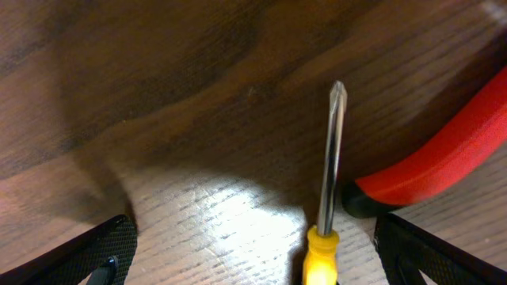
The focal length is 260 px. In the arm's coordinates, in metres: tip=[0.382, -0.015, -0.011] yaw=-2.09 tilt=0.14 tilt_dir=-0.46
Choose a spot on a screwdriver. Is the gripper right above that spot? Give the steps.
Screwdriver: pixel (319, 264)
Spot straight below the gripper: (250, 231)
Error right in the picture ~ 0.025 m
Error up in the picture ~ -0.007 m
Picture right, in the arm's axes = (cos(yaw), sin(yaw)) = (cos(-2.09), sin(-2.09)) = (-0.496, -0.868)
Picture up, in the arm's axes = (-sin(yaw), cos(yaw)) = (0.868, -0.496)
Move = error right * picture right + error up * picture up = 0.025 * (-0.496, -0.868) + (-0.007) * (0.868, -0.496) = (-0.018, -0.018) m
Target = tip + move = (0.382, -0.015) + (-0.018, -0.018) = (0.364, -0.033) m
Distance to move = sqrt((-0.018)**2 + (-0.018)**2) = 0.025 m
Lined up (within 0.02 m)? 0.025 >= 0.02, so no
